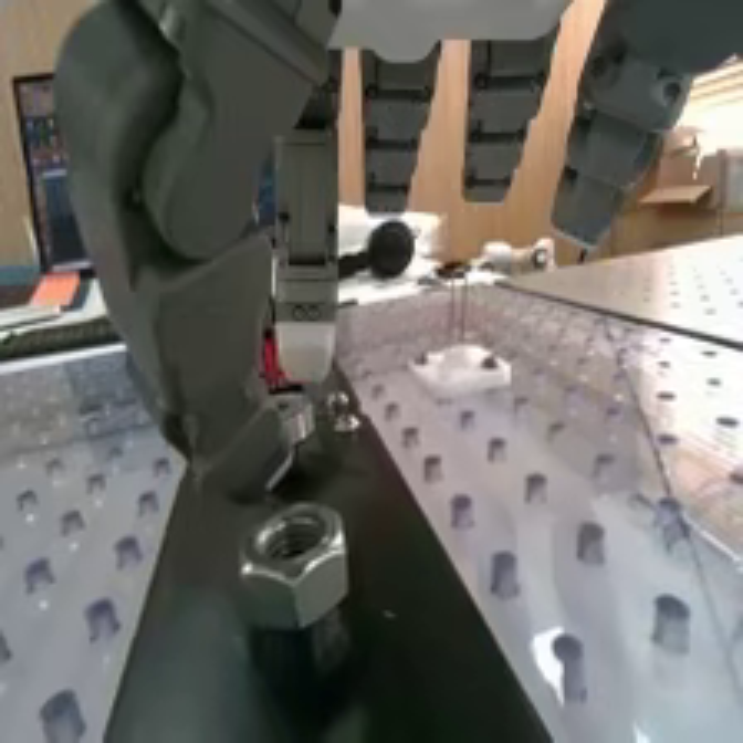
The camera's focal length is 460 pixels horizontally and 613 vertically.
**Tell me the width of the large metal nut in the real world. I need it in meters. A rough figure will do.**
0.02 m

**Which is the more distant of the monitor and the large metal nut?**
the monitor

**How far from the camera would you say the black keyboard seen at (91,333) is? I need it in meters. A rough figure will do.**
0.81 m

